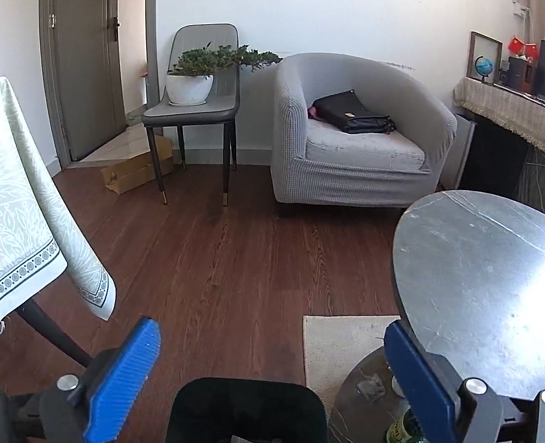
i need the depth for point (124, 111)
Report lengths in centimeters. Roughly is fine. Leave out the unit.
240

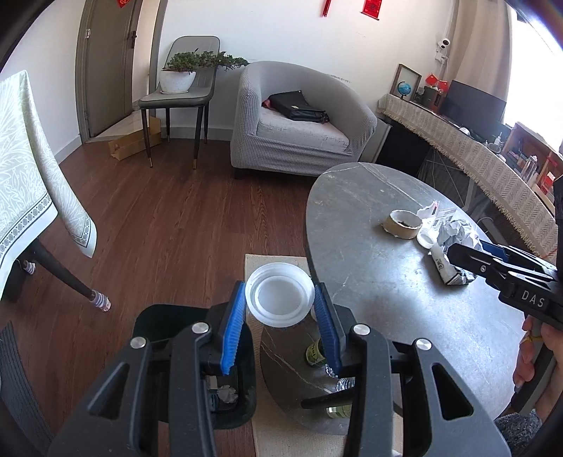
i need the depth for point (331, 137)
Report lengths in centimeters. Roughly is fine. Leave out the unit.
99

